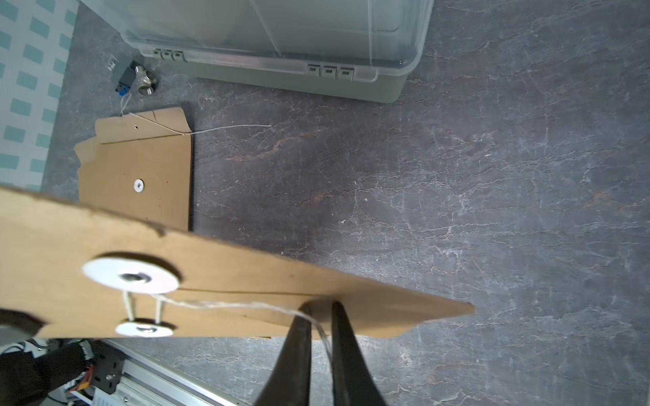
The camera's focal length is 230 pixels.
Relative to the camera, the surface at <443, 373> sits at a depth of 31.2 cm.
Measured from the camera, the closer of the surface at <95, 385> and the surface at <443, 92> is the surface at <443, 92>.
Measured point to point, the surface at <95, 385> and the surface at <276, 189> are 50.7 cm apart.
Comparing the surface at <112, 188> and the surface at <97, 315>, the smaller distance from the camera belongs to the surface at <97, 315>.
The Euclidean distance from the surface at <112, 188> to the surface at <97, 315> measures 50.1 cm.
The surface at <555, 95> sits 30.4 cm from the camera.
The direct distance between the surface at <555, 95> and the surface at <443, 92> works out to 13.8 cm.
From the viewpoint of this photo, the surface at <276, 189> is 39.1 cm away.
